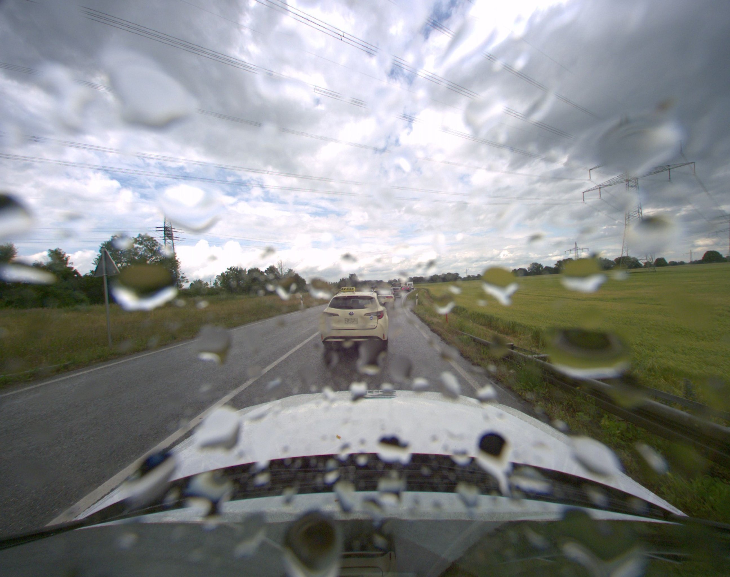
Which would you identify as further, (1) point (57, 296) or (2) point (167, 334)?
(1) point (57, 296)

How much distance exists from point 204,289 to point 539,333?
257 ft

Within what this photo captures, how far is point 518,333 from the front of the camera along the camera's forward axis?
40.4 feet

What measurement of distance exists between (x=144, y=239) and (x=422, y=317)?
57672 millimetres

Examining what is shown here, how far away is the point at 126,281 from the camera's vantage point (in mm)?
48649

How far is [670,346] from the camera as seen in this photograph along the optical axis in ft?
27.2

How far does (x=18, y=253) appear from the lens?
3497cm

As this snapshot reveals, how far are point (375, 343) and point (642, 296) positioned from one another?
30215 millimetres

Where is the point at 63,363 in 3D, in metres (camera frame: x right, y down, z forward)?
(-7.12, 1.76, 6.34)

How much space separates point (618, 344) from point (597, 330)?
3015 mm

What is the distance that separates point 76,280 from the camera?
4041 cm

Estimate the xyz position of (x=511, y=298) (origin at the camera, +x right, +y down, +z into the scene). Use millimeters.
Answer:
(16115, 1320, 31119)

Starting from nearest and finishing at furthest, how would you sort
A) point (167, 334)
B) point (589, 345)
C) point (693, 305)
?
point (589, 345)
point (167, 334)
point (693, 305)

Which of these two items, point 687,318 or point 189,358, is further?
point 687,318

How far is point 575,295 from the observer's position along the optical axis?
3051 centimetres

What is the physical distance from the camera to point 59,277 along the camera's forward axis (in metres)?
36.3

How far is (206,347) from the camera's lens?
7.49m

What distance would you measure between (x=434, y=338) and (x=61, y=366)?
338 inches

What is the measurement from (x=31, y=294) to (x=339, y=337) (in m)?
50.8

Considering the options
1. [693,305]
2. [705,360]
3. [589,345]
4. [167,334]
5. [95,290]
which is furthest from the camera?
[95,290]

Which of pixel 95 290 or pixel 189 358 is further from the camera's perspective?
pixel 95 290

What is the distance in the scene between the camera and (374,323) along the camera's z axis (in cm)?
647

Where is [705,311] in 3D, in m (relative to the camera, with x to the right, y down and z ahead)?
(17.71, 1.30, 14.43)
